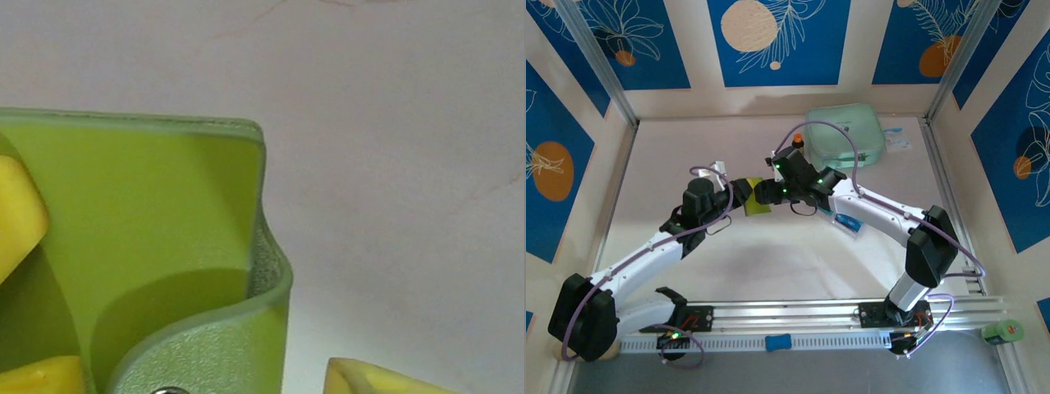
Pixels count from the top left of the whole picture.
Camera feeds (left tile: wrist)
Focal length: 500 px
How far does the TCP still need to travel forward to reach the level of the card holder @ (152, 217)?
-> 0.5 inches.
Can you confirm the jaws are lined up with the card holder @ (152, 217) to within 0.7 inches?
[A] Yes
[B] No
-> B
